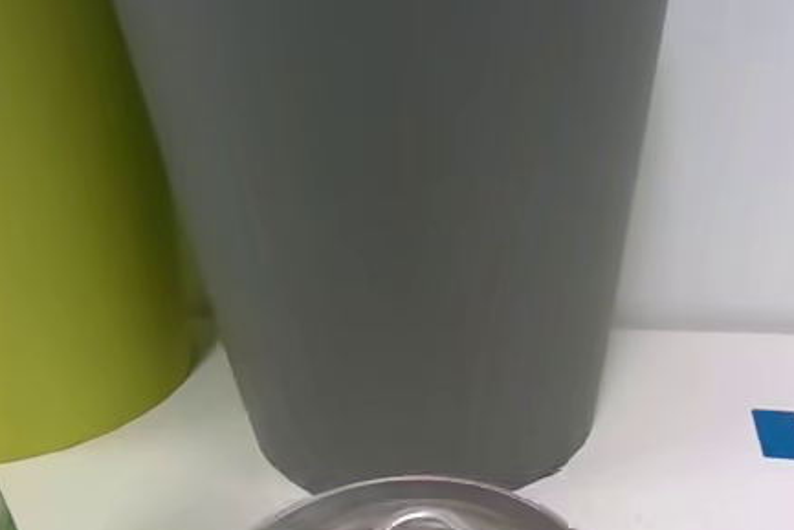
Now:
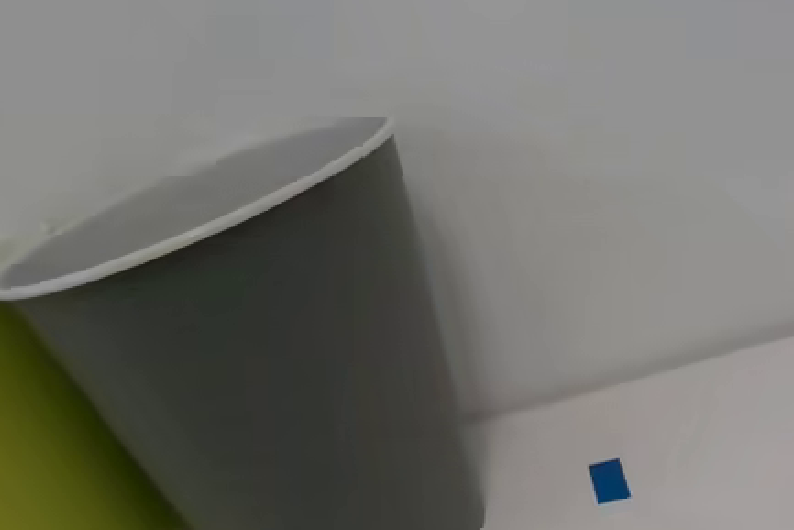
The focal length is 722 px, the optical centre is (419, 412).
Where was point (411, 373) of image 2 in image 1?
[599, 153]
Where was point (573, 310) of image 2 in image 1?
[779, 218]
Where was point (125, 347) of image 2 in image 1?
out of view
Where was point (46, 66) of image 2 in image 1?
out of view
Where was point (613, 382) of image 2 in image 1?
[790, 333]
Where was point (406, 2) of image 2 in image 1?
out of view
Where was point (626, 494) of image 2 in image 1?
out of view
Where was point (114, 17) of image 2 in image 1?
out of view
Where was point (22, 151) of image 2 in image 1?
out of view
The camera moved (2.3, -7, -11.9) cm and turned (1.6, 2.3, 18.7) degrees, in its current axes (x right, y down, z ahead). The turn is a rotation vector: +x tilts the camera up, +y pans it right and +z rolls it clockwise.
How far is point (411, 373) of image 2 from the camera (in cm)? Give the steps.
In image 1: (599, 153)
Lens distortion: small
With the camera's turn undone = (599, 153) rotated by (-1.6, -2.3, -18.7) degrees = (480, 138)
Parallax in y = 138 − 373 = -235 px
Pixels from centre = 138 − 412 = -274 px
Depth = (focal length × move down − pixels from centre × move ahead) / parallax = (722 × (-7) − (-274) × (-11.9)) / (-235) = (-5054 − 3260.6) / (-235) = -8314.6 / (-235) = 35.4 cm
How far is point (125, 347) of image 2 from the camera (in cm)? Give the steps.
In image 1: out of view, so can't triangulate
Depth by eye ≈ 28.9 cm
